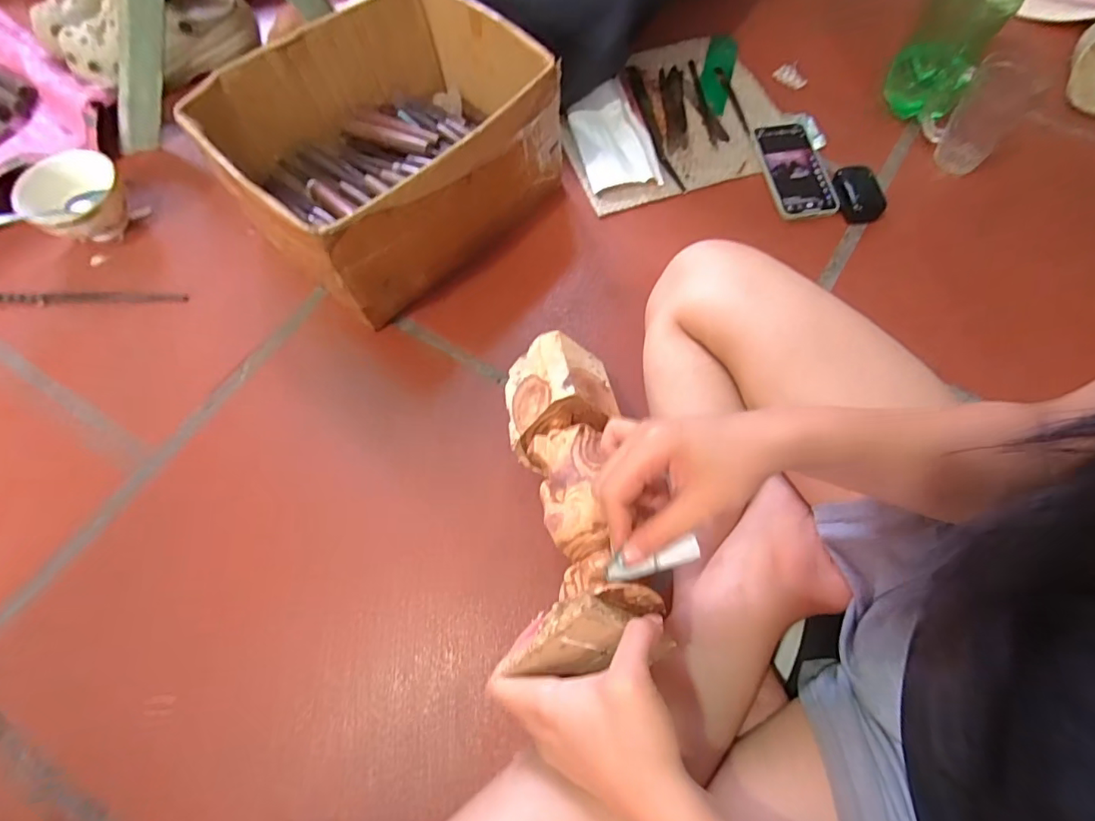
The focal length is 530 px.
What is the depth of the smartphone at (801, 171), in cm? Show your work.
Edges: (777, 125), (812, 217)
Physical span across the line of sight ~ 13.6 cm
Span in pixels = sqrt((812 - 777)**2 + (217 - 125)**2) = 98 px
Depth = focal length * physical span / span in pixels = 530 * 13.6 / 98 = 73.6 cm
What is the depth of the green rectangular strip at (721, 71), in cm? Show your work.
Edges: (729, 36), (711, 112)
Physical span across the line of sight ~ 11.6 cm
Span in pixels = sqrt((729 - 711)**2 + (112 - 36)**2) = 78 px
Depth = focal length * physical span / span in pixels = 530 * 11.6 / 78 = 78.8 cm
